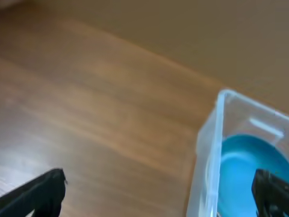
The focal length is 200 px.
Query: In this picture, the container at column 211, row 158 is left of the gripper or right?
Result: right
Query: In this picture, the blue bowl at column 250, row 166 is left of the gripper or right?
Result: right
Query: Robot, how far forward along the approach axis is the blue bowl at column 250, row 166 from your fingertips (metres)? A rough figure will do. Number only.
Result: 0.26
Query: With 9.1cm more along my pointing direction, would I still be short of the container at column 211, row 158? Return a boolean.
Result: true
